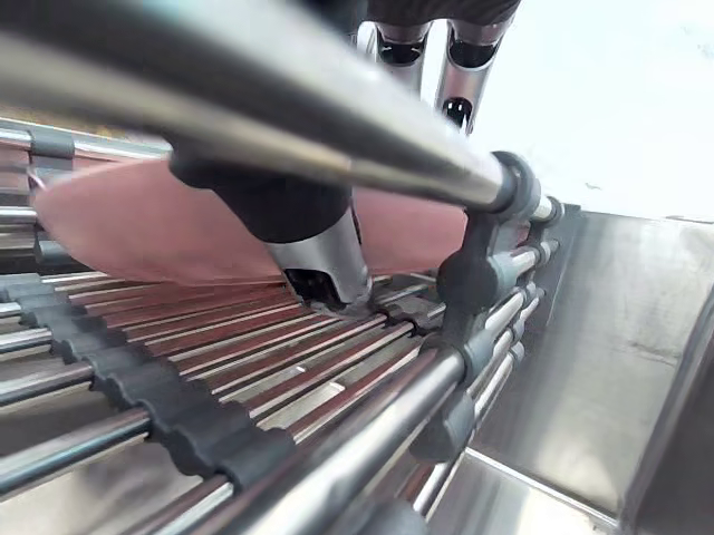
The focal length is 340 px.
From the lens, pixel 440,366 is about 2.8 inches away.
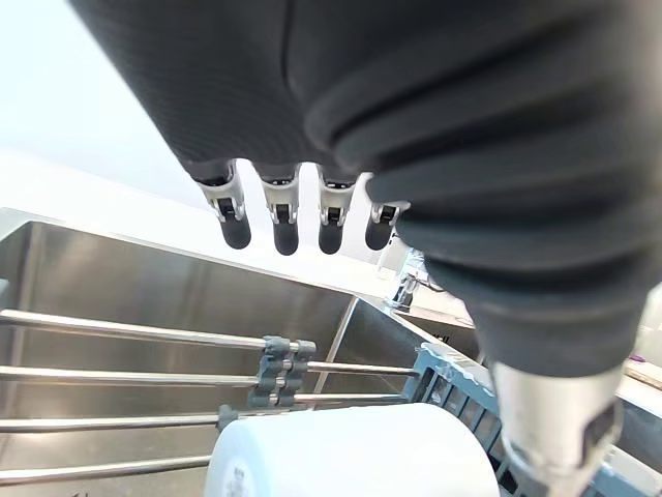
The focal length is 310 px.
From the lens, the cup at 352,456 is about 5.3 inches away.
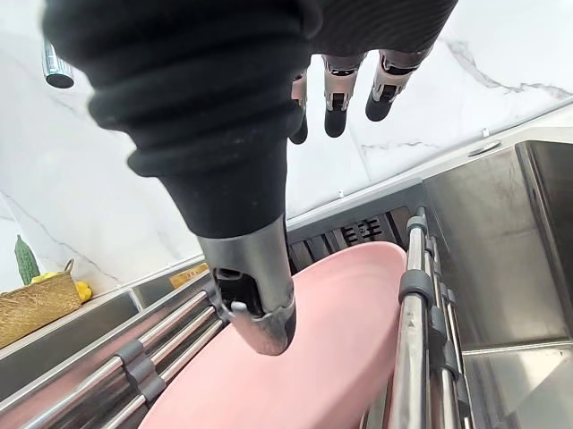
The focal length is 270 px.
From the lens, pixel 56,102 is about 22.8 inches away.
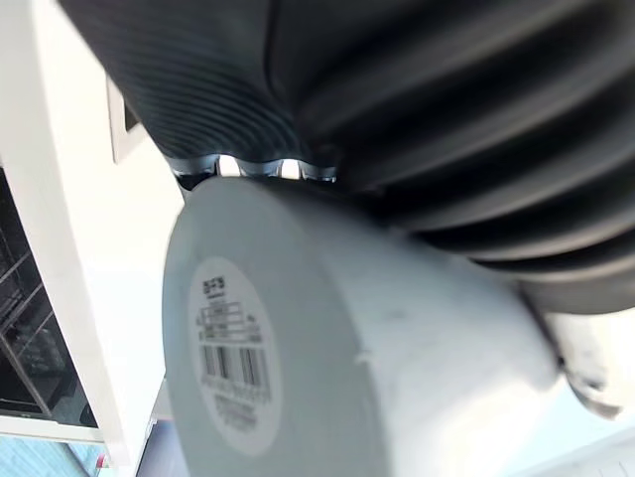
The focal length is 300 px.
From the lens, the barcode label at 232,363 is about 3.3 inches away.
